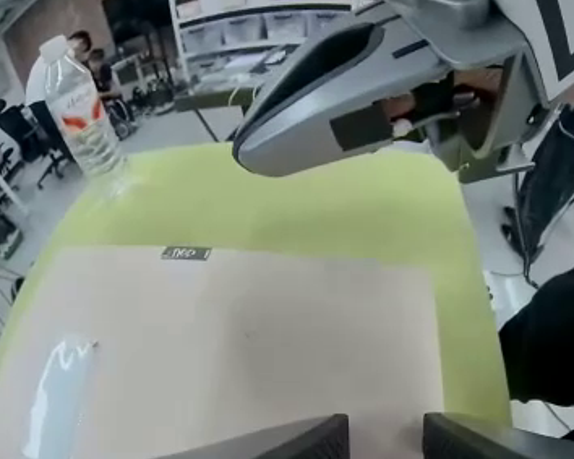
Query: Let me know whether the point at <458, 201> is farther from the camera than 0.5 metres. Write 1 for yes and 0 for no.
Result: 0
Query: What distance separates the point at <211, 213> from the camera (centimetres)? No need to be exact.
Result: roughly 30 centimetres
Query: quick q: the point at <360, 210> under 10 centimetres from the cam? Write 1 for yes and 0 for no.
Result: 0
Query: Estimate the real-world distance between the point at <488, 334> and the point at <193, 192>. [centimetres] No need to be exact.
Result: roughly 37 centimetres
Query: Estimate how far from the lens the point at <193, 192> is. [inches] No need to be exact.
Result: roughly 13 inches
